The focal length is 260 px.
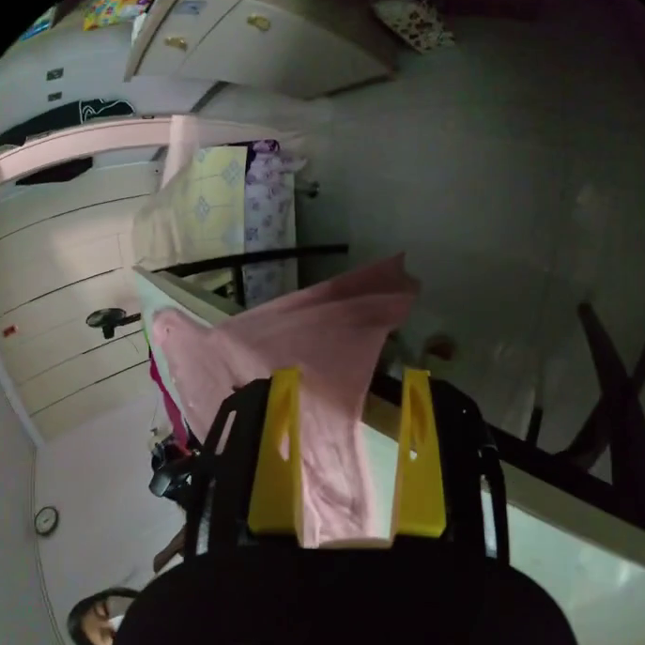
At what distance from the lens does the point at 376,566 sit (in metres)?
0.036

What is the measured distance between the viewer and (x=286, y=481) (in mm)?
63

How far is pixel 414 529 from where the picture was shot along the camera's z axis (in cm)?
4.7

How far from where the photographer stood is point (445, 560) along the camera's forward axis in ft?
0.114

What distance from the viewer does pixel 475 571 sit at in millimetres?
31

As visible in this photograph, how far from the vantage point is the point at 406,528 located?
48mm

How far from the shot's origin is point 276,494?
6.0 cm
